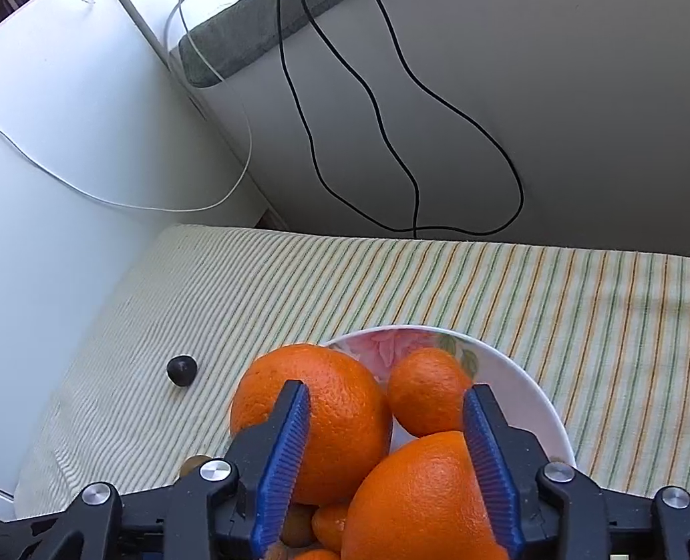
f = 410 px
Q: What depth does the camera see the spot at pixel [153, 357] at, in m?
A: around 0.350 metres
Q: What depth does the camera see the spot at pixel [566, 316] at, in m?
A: around 0.189 metres
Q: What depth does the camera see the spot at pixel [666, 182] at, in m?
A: around 0.284 metres
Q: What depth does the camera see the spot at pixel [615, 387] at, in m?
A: around 0.154 metres
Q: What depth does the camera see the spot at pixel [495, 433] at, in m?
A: around 0.086 metres
